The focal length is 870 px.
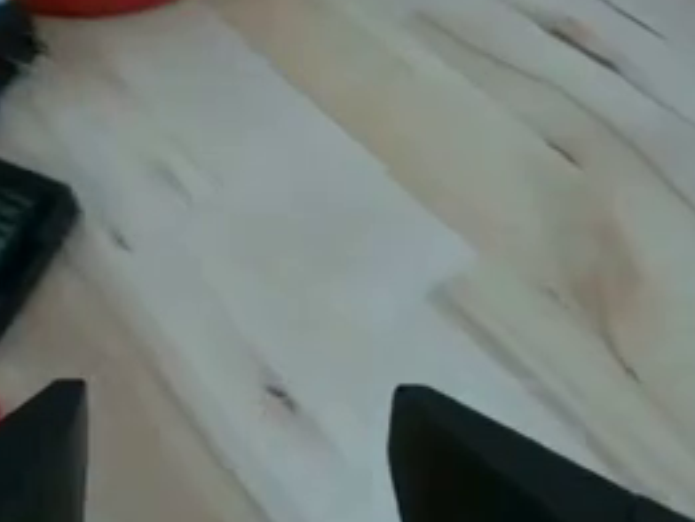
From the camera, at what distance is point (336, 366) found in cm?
25.2

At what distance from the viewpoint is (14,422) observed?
0.086 metres

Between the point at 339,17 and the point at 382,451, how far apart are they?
0.525 ft

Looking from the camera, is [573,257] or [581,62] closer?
[573,257]

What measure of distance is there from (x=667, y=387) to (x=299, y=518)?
10.3 centimetres

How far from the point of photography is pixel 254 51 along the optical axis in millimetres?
312

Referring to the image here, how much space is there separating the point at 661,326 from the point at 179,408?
0.135 m

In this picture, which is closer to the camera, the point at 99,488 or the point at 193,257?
the point at 99,488

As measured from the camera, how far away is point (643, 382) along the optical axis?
9.89 inches

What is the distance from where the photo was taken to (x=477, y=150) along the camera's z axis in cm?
28.9

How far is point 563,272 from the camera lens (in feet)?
0.879

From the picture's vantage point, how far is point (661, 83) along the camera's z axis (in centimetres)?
30.1

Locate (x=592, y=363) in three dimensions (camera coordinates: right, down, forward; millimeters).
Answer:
(64, 28, 254)

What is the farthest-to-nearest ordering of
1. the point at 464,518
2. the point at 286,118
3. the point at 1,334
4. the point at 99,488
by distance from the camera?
1. the point at 286,118
2. the point at 1,334
3. the point at 99,488
4. the point at 464,518

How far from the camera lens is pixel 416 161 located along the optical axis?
0.288 meters

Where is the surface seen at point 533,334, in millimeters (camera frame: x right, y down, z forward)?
(50, 21, 258)

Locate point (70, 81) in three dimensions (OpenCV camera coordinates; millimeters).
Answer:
(-101, -66, 307)

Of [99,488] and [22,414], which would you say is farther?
[99,488]

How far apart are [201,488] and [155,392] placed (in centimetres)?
3.2

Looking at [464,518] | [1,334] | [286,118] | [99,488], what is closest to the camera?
[464,518]

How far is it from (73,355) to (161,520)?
5.8 centimetres

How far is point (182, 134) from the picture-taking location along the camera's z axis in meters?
0.294
